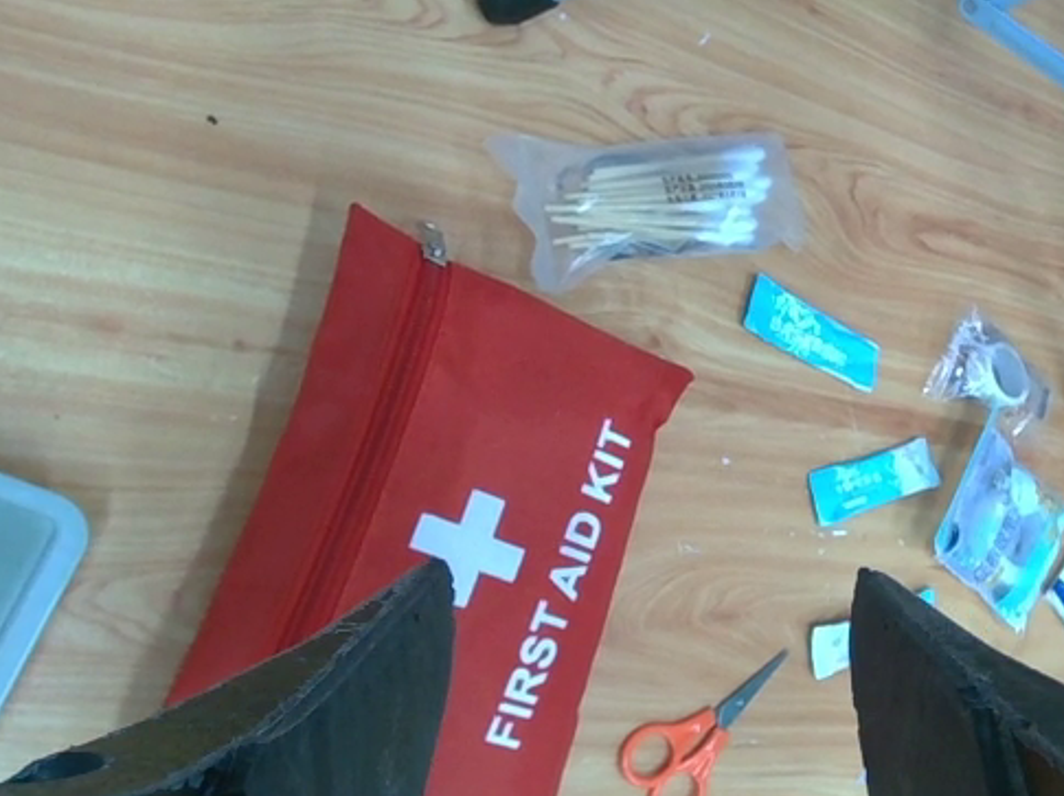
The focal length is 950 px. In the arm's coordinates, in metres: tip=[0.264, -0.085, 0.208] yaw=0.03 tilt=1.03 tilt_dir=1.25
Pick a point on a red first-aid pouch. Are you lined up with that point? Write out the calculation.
Red first-aid pouch: pixel (463, 457)
Where the gripper would land if lowered straight down: (360, 549)
Error right in the picture ~ 0.021 m
Error up in the picture ~ 0.030 m
Picture right, in the arm's axes = (cos(yaw), sin(yaw)) = (cos(0.03), sin(0.03)) = (1.000, 0.030)
Picture up, in the arm's axes = (-sin(yaw), cos(yaw)) = (-0.030, 1.000)
Move = error right * picture right + error up * picture up = 0.021 * (1.000, 0.030) + 0.030 * (-0.030, 1.000) = (0.020, 0.031) m
New position = tip + move = (0.264, -0.085) + (0.020, 0.031) = (0.284, -0.054) m
Distance to move = sqrt(0.020**2 + 0.031**2) = 0.037 m
Lined up (within 0.02 m)? 0.037 >= 0.02, so no
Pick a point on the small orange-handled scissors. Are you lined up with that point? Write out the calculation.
Small orange-handled scissors: pixel (696, 737)
Where the gripper would land if lowered straight down: (360, 549)
Error right in the picture ~ 0.138 m
Error up in the picture ~ -0.078 m
Picture right, in the arm's axes = (cos(yaw), sin(yaw)) = (cos(0.03), sin(0.03)) = (1.000, 0.030)
Picture up, in the arm's axes = (-sin(yaw), cos(yaw)) = (-0.030, 1.000)
Move = error right * picture right + error up * picture up = 0.138 * (1.000, 0.030) + (-0.078) * (-0.030, 1.000) = (0.140, -0.074) m
New position = tip + move = (0.264, -0.085) + (0.140, -0.074) = (0.404, -0.159) m
Distance to move = sqrt(0.140**2 + (-0.074)**2) = 0.158 m
Lined up (within 0.02 m)? 0.158 >= 0.02, so no
